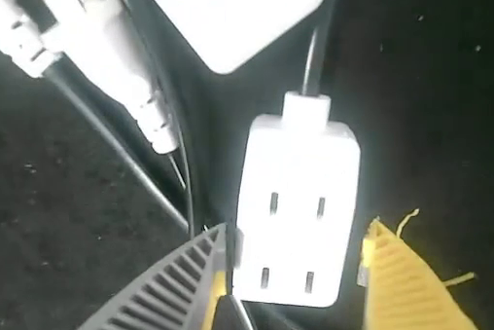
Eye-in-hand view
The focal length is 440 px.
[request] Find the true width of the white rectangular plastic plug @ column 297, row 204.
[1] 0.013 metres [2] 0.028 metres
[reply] [2] 0.028 metres
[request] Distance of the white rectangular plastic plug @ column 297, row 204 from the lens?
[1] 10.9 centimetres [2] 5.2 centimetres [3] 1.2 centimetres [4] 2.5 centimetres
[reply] [1] 10.9 centimetres
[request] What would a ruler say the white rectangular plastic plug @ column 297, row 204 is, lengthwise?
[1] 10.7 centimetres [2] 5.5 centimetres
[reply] [2] 5.5 centimetres
